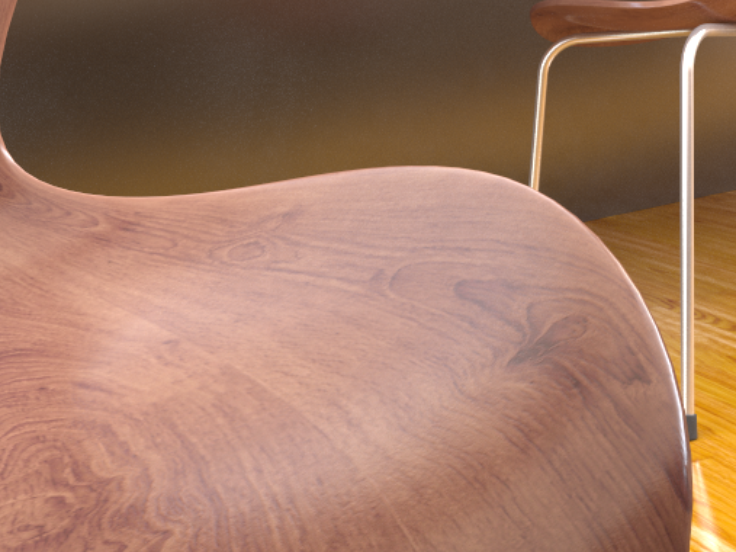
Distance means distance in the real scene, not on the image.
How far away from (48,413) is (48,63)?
1.64 m

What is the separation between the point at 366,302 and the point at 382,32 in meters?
1.75

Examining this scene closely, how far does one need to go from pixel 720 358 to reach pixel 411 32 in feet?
2.74

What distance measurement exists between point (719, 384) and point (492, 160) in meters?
0.84

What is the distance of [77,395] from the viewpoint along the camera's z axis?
0.30m

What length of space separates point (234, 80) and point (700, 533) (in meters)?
1.15

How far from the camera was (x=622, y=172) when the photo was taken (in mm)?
2170

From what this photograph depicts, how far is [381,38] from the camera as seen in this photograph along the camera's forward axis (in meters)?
1.99

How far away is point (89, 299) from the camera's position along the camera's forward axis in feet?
1.21

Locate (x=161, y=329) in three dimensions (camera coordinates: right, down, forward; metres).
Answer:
(-0.05, 0.01, 0.33)

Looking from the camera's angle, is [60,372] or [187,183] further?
[187,183]

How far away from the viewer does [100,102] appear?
188 centimetres

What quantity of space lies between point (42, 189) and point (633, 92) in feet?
6.07

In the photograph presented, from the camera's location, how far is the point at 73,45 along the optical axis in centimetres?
185

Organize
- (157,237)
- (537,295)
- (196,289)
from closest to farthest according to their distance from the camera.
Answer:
1. (537,295)
2. (196,289)
3. (157,237)

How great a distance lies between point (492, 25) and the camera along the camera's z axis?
6.72ft

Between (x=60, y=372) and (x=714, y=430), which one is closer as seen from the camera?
(x=60, y=372)

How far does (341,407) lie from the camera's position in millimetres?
233

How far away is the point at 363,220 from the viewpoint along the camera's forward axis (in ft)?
1.09

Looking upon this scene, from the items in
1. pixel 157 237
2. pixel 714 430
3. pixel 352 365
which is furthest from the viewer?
pixel 714 430

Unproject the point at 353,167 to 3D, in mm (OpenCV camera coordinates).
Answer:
(-23, -170, 2016)

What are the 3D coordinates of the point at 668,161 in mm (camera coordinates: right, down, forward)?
(513, -195, 2194)

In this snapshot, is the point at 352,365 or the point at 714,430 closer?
the point at 352,365
